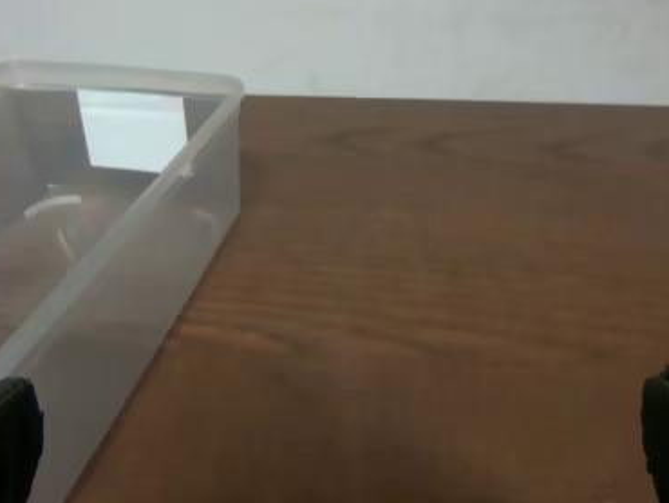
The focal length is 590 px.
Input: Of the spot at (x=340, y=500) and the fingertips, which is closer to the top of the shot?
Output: the fingertips
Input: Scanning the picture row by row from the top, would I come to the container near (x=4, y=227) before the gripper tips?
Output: yes
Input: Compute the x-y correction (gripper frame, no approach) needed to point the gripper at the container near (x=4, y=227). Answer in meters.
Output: left by 0.249 meters, down by 0.129 meters
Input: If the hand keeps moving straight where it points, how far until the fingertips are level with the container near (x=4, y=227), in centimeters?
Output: 28.3 centimeters
